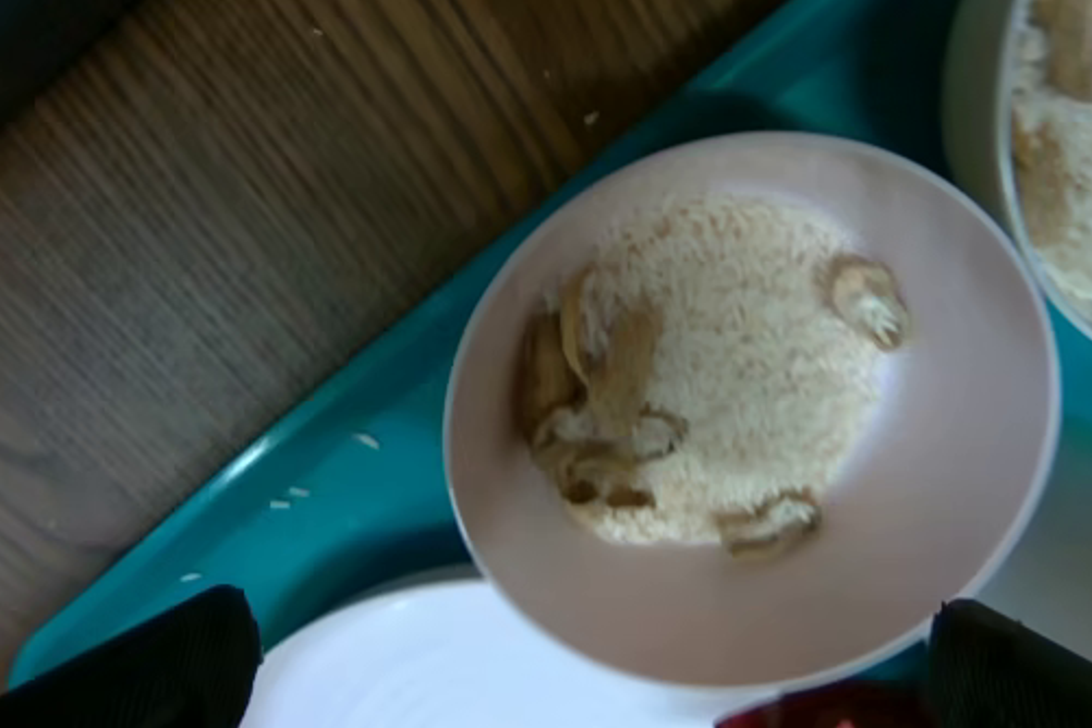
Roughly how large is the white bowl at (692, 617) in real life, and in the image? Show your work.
True span ≈ 11.9 cm
Opposite edges: (447, 409), (1058, 409)
Span in pixels = 1058 - 447 = 611 px
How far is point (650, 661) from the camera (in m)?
0.163
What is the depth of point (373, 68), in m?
0.157
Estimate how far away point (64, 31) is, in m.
0.134
